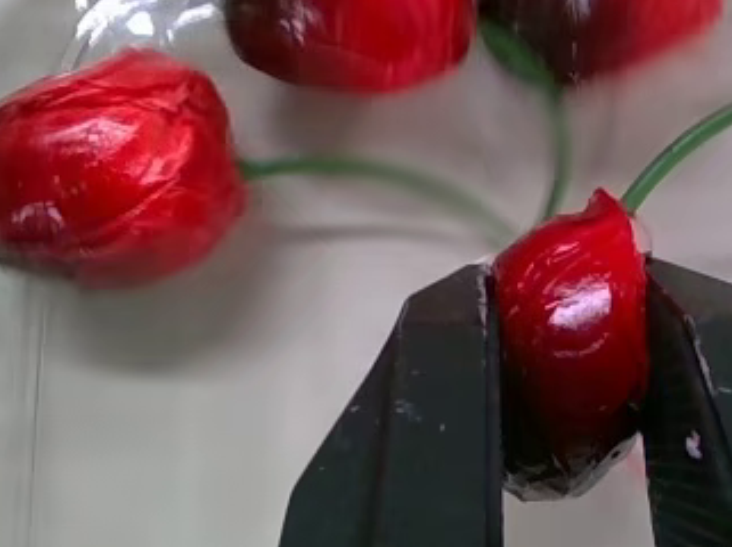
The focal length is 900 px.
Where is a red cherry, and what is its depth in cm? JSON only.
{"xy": [99, 181], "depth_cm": 10.5}
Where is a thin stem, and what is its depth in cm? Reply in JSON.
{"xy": [413, 181], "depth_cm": 13.0}
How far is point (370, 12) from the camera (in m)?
0.112
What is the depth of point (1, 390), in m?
0.122
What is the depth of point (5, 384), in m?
0.122
